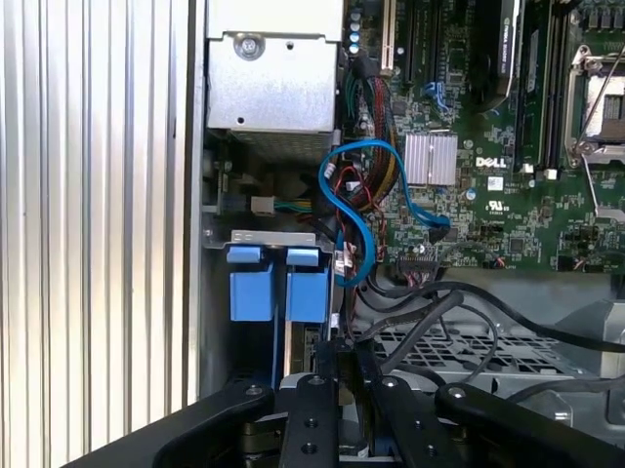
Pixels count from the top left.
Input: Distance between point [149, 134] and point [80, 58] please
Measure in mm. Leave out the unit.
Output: 92
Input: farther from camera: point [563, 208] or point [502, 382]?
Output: point [563, 208]
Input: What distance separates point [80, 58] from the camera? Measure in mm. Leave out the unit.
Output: 347
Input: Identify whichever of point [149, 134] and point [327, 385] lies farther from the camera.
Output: point [149, 134]
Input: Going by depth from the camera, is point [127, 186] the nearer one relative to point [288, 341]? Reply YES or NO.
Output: NO
